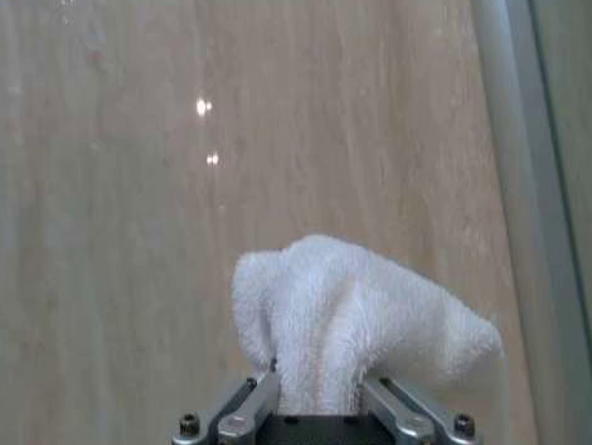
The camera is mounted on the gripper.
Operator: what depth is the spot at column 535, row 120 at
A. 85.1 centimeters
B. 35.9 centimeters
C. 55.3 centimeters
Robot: B
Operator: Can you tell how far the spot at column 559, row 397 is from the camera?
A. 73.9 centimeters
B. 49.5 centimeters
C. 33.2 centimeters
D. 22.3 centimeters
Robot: C
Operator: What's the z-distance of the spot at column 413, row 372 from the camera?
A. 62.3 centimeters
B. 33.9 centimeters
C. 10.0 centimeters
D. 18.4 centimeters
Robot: D
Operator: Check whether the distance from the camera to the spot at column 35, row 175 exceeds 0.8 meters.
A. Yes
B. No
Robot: B
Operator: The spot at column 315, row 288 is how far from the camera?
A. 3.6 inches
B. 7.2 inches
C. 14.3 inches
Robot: B
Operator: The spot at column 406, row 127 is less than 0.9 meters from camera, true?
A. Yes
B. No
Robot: A
